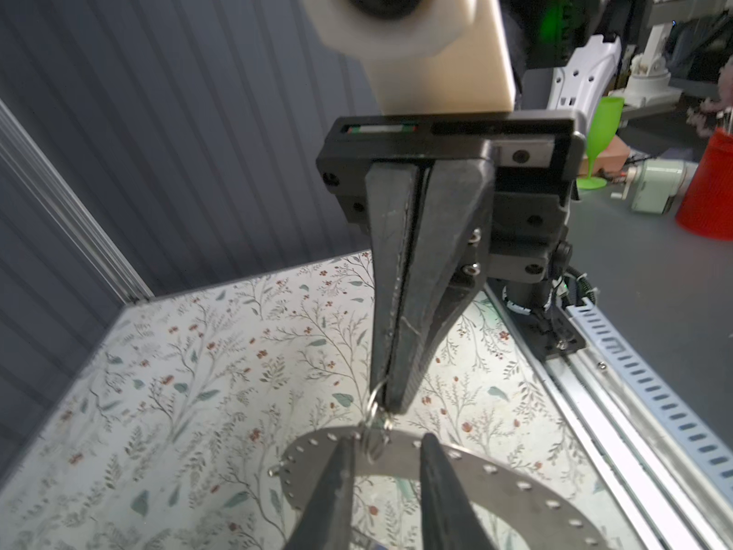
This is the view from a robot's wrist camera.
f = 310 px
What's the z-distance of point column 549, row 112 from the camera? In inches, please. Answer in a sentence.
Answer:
The range from the camera to point column 549, row 112 is 4.2in.
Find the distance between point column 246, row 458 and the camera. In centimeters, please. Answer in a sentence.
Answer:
Looking through the camera, point column 246, row 458 is about 38.9cm away.
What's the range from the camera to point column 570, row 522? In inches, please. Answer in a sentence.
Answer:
Point column 570, row 522 appears at a camera distance of 3.9in.
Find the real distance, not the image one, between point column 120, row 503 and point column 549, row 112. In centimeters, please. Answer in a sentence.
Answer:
In the real scene, point column 120, row 503 and point column 549, row 112 are separated by 54.2cm, point to point.
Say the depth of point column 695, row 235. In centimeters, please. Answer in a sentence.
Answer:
In this image, the depth of point column 695, row 235 is roughly 51.0cm.
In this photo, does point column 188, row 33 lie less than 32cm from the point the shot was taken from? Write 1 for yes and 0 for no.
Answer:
0
